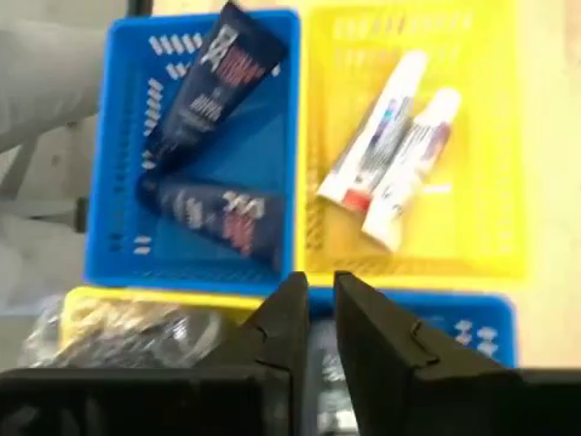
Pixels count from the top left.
| the blue bin at column 122, row 182 camera range (meters) | 0.232 |
| nearest to cam (the surface at column 243, row 131|the surface at column 246, row 49) | surface at column 246, row 49 |
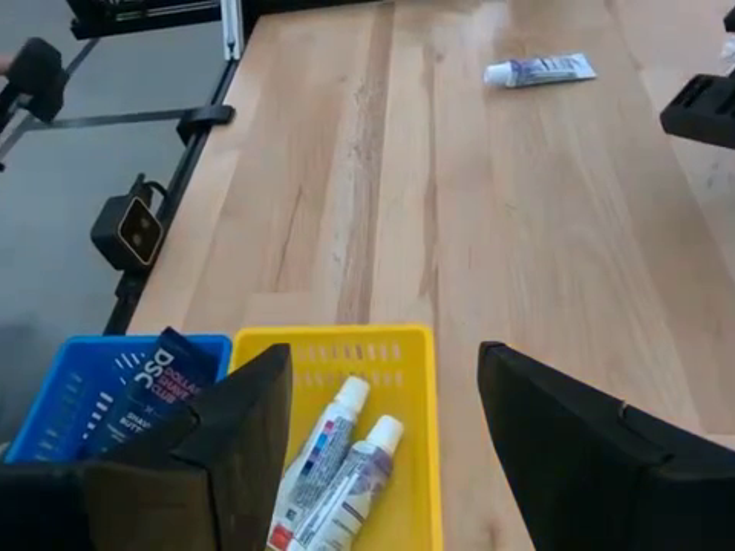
| the yellow bin at column 414, row 360 camera range (meters) | 0.283 |
| nearest to cam (the surface at column 241, row 72|the surface at column 642, row 133) | surface at column 642, row 133 |
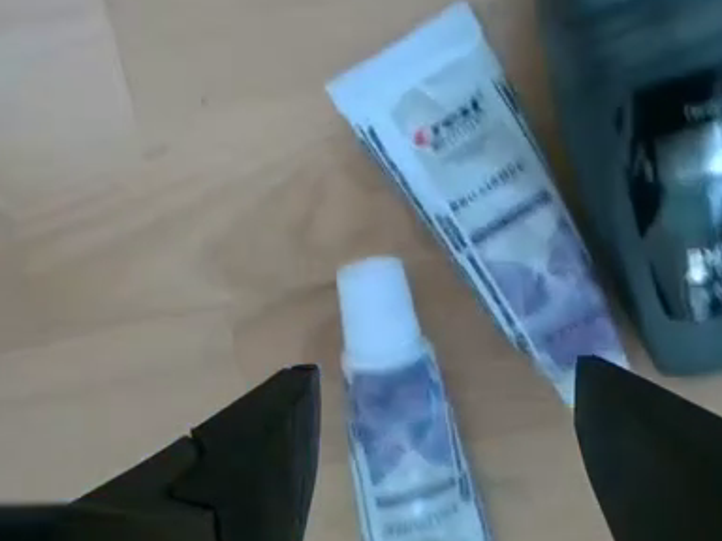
| the surface at column 235, row 46 camera range (meters) | 0.145 |
| nearest to cam (the dark grey bottle at column 690, row 134|the surface at column 397, row 235) | dark grey bottle at column 690, row 134 |
